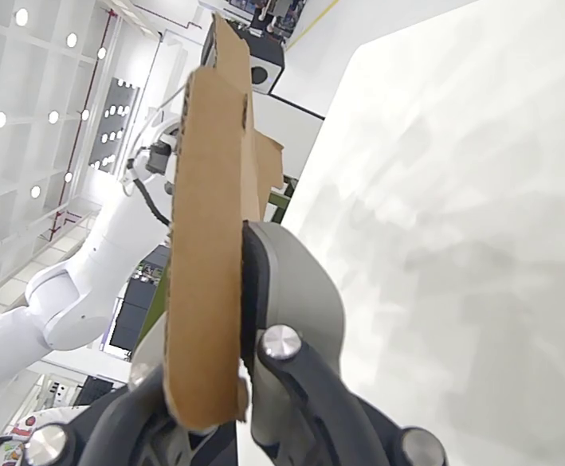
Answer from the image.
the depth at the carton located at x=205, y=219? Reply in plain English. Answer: The distance between the lens and the carton located at x=205, y=219 is 91 millimeters.
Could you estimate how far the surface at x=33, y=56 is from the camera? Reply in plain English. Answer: Along the camera's viewing axis, the surface at x=33, y=56 is 4657 millimeters out.
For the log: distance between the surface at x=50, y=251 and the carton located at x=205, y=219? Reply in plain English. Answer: Between the surface at x=50, y=251 and the carton located at x=205, y=219, the distance is 7110 millimeters.
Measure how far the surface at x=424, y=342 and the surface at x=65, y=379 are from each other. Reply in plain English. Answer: A string stretched from the surface at x=424, y=342 to the surface at x=65, y=379 would measure 5467 millimeters.
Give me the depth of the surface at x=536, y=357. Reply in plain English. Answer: Relative to the camera, the surface at x=536, y=357 sits at a depth of 183 millimeters.
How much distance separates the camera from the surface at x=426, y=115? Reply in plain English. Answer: From the lens, the surface at x=426, y=115 is about 352 millimeters away.
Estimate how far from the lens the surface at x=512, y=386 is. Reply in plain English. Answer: The distance from the camera to the surface at x=512, y=386 is 190 millimeters.
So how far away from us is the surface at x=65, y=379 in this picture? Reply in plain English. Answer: The surface at x=65, y=379 has a depth from the camera of 4560 millimeters.
